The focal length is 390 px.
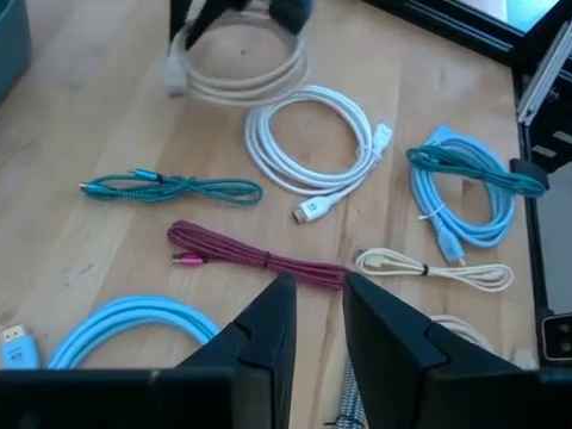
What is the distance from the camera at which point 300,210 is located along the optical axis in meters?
0.373

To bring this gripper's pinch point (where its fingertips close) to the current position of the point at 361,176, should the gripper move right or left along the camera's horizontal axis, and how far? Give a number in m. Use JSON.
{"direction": "right", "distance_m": 0.071}

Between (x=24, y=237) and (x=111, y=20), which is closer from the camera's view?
(x=24, y=237)

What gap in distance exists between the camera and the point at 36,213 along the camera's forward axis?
0.307 m

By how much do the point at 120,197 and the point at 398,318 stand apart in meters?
0.301

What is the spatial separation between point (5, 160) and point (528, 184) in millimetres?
524

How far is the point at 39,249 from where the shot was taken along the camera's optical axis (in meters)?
0.296

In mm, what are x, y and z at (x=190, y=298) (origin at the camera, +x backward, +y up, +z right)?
(-315, -69, -79)

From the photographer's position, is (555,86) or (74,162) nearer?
(74,162)

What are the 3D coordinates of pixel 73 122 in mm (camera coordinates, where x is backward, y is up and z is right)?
(-350, 85, -195)

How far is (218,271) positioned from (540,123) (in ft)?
2.085

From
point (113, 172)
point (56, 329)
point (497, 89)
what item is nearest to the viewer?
point (56, 329)

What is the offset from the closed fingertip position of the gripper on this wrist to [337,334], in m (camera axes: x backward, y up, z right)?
(-0.229, -0.085, 0.036)

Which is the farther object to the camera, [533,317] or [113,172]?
[533,317]

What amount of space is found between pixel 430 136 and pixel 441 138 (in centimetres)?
2.5

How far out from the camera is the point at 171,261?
1.059 ft

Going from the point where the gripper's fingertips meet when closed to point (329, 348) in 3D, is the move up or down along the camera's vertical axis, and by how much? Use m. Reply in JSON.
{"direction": "down", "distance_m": 0.095}

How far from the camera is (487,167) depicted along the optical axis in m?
0.458

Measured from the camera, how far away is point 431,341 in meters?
0.066

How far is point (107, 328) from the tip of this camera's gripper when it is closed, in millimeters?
221

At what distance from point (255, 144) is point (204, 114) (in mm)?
62

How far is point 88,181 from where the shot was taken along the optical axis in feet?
1.079

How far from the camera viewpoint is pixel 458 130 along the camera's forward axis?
19.77 inches

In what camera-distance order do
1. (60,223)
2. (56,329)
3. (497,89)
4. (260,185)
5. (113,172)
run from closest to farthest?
(56,329)
(60,223)
(113,172)
(260,185)
(497,89)

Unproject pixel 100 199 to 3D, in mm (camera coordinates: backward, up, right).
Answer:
(-327, 13, -158)

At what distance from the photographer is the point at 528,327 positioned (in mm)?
402

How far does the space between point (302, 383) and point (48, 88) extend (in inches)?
13.76
